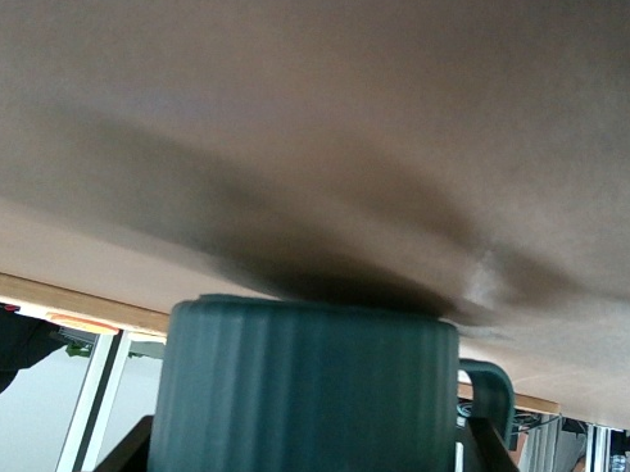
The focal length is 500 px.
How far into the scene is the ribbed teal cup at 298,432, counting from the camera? 0.100 m
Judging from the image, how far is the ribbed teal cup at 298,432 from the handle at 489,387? 0.091 m
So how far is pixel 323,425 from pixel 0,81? 0.080 m
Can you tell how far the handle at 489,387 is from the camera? 0.165 m
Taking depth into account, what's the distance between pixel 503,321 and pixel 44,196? 0.131 m
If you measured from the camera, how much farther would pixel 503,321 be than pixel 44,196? 0.026 m
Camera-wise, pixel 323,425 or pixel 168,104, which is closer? pixel 168,104
